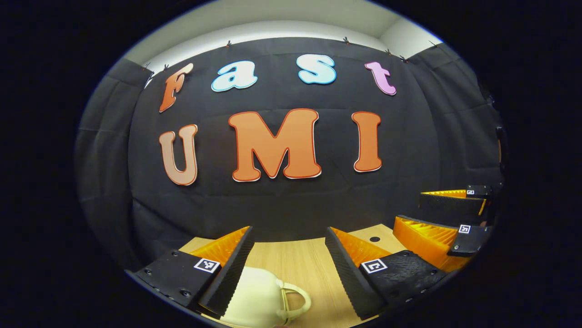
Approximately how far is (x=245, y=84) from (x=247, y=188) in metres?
0.539

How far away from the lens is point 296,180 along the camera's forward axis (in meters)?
0.611

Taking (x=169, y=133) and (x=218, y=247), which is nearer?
(x=218, y=247)

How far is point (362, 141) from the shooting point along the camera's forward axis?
58.8cm

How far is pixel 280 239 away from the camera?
0.659 metres

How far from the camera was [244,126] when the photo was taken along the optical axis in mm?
559

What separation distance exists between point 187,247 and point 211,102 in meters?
0.879

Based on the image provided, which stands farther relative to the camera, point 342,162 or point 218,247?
point 342,162

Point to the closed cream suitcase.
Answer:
[254, 298]

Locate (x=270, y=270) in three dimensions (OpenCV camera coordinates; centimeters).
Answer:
(-8.8, 51.1, 45.5)

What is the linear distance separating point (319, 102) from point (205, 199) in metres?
0.748

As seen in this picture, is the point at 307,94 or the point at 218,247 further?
the point at 307,94

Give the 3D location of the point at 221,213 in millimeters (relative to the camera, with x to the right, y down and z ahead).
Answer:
(-347, 274, 622)

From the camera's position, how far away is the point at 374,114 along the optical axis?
22.20 inches

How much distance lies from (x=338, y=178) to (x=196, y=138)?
69.0cm

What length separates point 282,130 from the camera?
57.0 cm

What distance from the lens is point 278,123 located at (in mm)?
570

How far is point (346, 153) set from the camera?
597 millimetres
